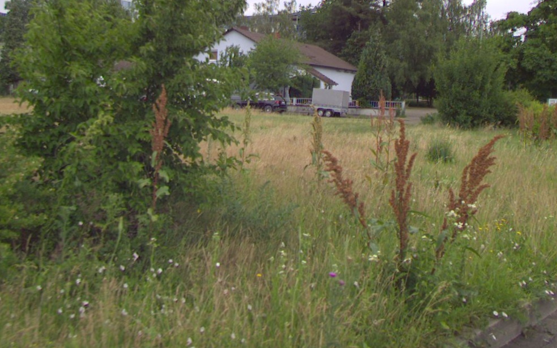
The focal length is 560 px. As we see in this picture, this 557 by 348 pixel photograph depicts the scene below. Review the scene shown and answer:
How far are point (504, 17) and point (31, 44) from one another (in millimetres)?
41472

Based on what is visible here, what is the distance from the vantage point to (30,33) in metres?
4.88

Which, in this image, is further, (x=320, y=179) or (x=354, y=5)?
(x=354, y=5)

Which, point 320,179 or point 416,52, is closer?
point 320,179

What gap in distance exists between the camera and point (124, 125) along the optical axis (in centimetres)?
435

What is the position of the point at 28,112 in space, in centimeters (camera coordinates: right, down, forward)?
(-228, -53, 490)

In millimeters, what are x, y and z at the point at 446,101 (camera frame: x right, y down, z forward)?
(6627, -2823, 22774)

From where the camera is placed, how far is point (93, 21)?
4513 mm

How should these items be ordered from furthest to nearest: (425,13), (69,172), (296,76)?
(425,13) → (296,76) → (69,172)

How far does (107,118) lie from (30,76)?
1032 mm

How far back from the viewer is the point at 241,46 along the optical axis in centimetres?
5406

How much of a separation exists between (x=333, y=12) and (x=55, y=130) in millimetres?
76049

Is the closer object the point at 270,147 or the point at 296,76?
the point at 270,147

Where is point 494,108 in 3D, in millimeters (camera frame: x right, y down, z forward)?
(8170, -2430, 22100)

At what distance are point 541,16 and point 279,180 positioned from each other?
3829 cm

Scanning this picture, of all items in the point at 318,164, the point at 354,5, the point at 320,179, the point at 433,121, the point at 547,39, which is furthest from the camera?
the point at 354,5

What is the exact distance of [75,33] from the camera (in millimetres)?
4755

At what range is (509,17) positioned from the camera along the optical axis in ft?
134

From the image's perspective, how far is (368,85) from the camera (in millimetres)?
44046

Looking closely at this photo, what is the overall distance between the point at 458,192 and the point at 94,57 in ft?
14.7

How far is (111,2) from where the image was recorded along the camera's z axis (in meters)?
5.13

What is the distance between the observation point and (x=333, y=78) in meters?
63.3

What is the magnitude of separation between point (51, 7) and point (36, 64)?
57cm
